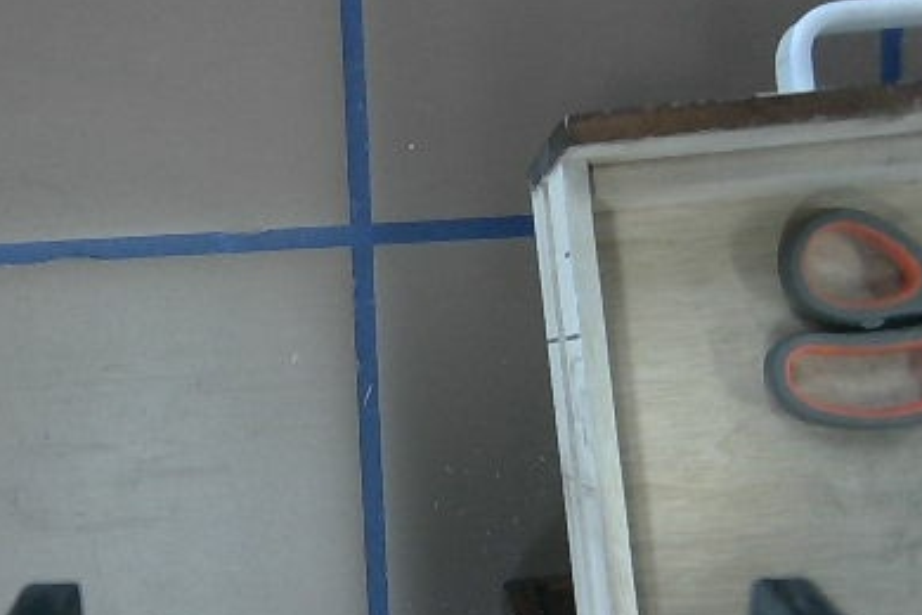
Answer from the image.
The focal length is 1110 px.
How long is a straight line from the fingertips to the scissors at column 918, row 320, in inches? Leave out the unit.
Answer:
12.0
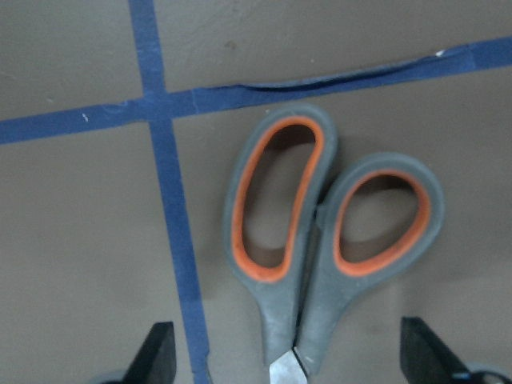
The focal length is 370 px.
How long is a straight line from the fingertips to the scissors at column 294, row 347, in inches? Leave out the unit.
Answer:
0.4
